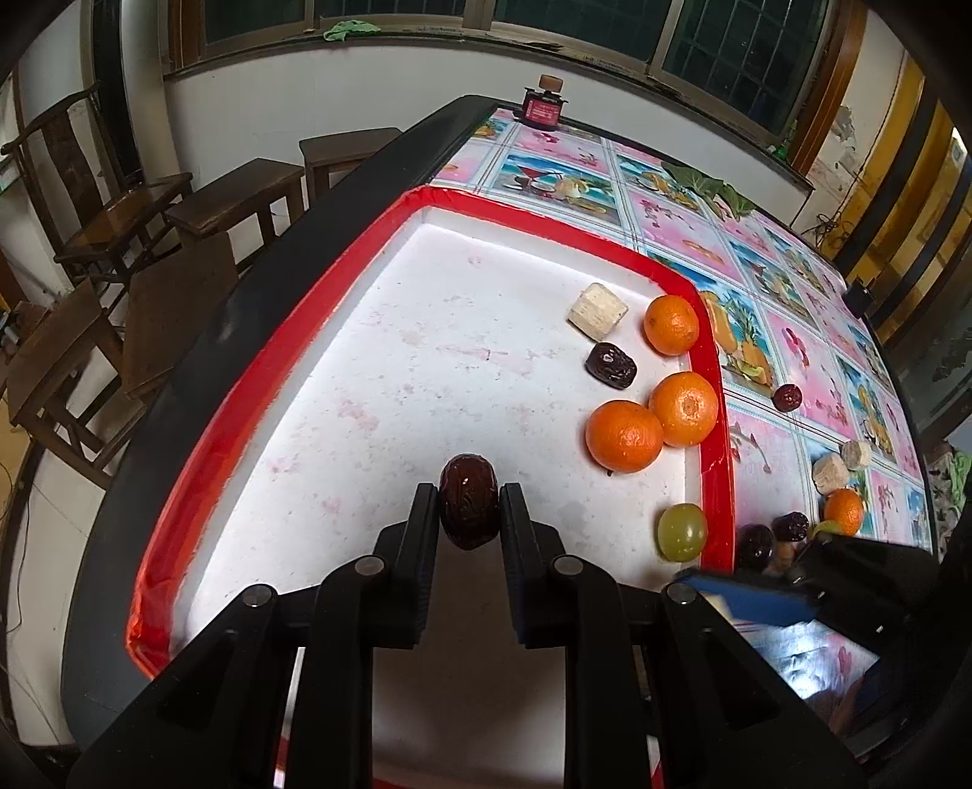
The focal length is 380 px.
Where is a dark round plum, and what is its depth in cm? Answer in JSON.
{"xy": [467, 486], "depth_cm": 11.5}
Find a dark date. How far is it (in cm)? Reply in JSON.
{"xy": [609, 363], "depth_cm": 17.6}
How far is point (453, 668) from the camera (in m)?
0.11
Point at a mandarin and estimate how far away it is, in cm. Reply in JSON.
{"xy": [622, 434], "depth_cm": 14.0}
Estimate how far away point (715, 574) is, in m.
0.09
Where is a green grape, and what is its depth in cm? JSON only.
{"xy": [683, 532], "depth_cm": 12.8}
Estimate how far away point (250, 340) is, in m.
0.17
